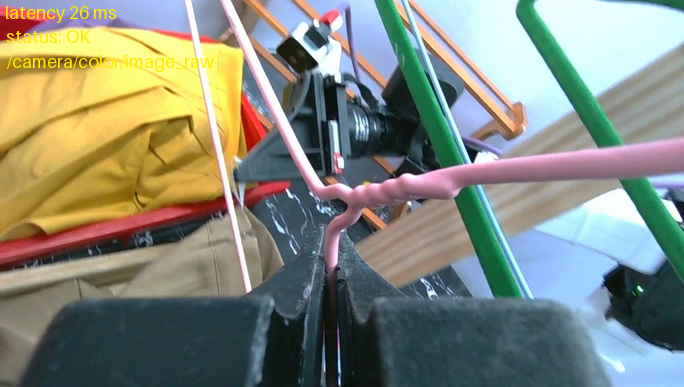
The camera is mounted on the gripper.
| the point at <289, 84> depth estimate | 0.36 metres |
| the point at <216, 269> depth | 0.30 metres |
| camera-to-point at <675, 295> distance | 0.30 metres |
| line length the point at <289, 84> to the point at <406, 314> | 0.35 metres |
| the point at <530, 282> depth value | 0.74 metres |
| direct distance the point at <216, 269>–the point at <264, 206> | 0.26 metres |
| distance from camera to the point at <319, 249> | 0.12 metres |
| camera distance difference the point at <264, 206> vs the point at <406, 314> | 0.53 metres |
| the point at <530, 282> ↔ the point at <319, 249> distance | 0.77 metres |
